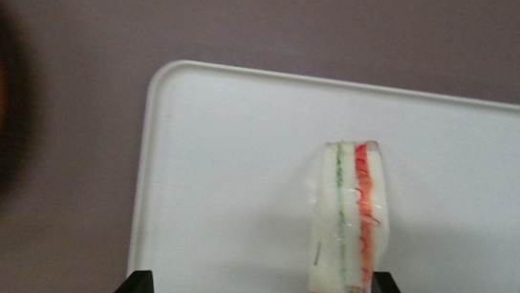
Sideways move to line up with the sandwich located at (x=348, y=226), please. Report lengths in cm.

I'd say 5.7 cm right.

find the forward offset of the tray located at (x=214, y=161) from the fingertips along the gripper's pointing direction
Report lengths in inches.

7.4 in forward.

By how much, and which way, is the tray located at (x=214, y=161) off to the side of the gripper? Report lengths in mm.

About 60 mm left, I think.

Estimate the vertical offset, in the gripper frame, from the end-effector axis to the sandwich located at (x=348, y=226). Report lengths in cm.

Go 2.5 cm down.

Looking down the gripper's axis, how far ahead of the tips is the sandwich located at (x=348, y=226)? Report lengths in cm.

13.2 cm from the fingertips.

